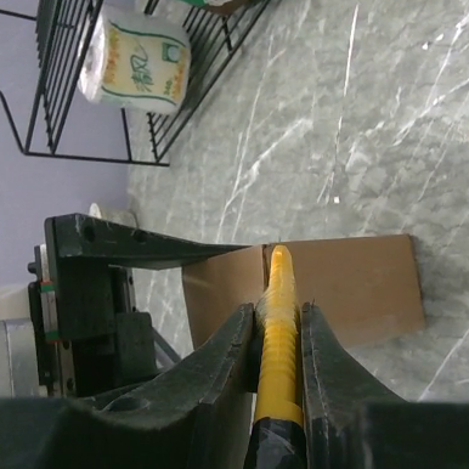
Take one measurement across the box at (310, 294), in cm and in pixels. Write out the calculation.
Physical span ≈ 14.7 cm
Edge pixels: (186, 303), (418, 288)
Apparent span = sqrt((418 - 186)^2 + (303 - 288)^2) = 232 px
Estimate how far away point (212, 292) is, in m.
0.285
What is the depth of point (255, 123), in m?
0.450
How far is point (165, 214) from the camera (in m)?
0.643
